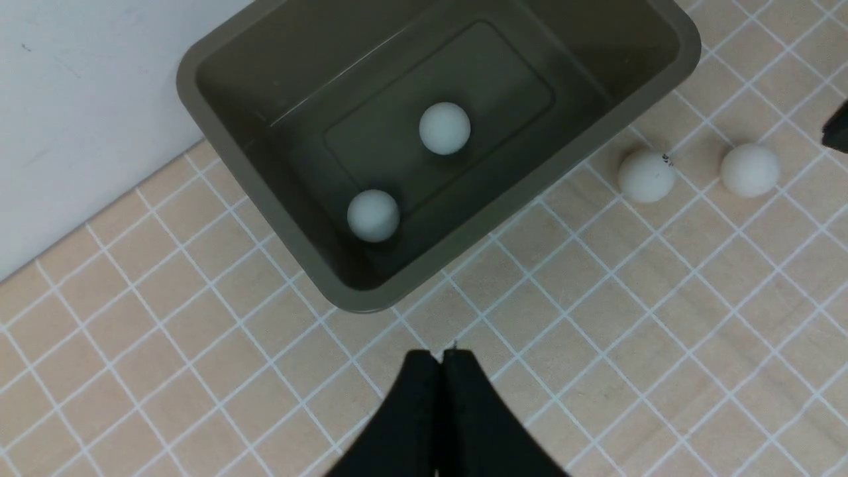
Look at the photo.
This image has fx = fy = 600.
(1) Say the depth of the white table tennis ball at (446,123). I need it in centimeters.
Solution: Close to 44 centimetres.
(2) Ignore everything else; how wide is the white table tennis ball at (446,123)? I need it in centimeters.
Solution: About 4 centimetres, judging by the image.
